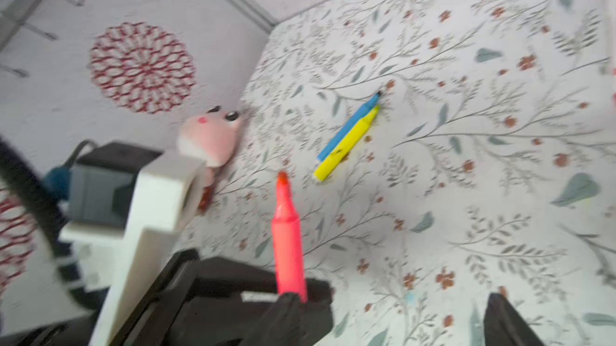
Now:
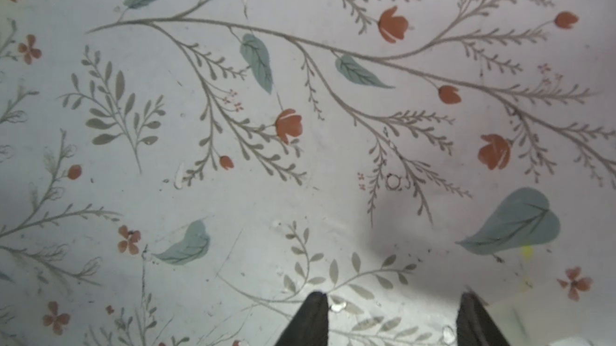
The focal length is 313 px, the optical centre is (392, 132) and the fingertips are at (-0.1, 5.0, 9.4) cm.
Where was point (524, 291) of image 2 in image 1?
[588, 221]
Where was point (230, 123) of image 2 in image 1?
[444, 169]
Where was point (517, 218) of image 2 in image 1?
[577, 186]
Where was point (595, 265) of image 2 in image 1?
out of view
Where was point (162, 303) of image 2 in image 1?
[410, 252]
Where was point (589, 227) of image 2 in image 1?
[615, 185]
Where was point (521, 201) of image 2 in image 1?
[578, 179]
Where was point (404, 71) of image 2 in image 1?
[516, 137]
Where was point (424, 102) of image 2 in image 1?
[526, 146]
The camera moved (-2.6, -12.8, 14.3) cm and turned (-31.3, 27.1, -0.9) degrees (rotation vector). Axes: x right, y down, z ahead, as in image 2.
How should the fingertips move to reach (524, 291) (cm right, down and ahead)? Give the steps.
Same point in image 1: (588, 221)
Lens distortion: small
Corrected for the turn = (588, 221) rotated by (31.3, -27.1, 0.9) degrees = (416, 44)
Shift in y = 44 − 291 = -247 px
Pixels from centre = 44 − 132 = -88 px
Depth = (focal length × move down − pixels from centre × move ahead) ÷ shift = (313 × (-12.8) − (-88) × 14.3) ÷ (-247) = (-4006.4 − (-1258.4)) ÷ (-247) = -2748 ÷ (-247) = 11.1 cm
Right of the camera ≈ 4.7 cm
Down from the camera ≈ 5.3 cm
Offset = (right, down, depth) − fingertips = (4.7, 5.3, 11.1) − (-0.1, 5.0, 9.4) = (4.8, 0.3, 1.7) cm
Between the fingers? maybe
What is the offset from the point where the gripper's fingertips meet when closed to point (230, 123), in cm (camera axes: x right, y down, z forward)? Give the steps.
Same point in image 1: (444, 169)
Lens distortion: small
Corrected for the turn = (444, 169) rotated by (31.3, -27.1, 0.9) degrees = (287, -17)
Shift in y = -17 − 123 = -140 px
Pixels from centre = -17 − 132 = -149 px
Depth = (focal length × move down − pixels from centre × move ahead) ÷ shift = (313 × (-12.8) − (-149) × 14.3) ÷ (-140) = (-4006.4 − (-2130.7)) ÷ (-140) = -1875.7 ÷ (-140) = 13.4 cm
Right of the camera = (x − centre x) × depth ÷ focal length = (230 − 392) × 13.4 ÷ 313 = -6.9 cm
Down from the camera = (y − centre y) × depth ÷ focal length = (123 − 132) × 13.4 ÷ 313 = -0.4 cm
Offset = (right, down, depth) − fingertips = (-6.9, -0.4, 13.4) − (-0.1, 5.0, 9.4) = (-6.8, -5.4, 4.0) cm
Between the fingers? no
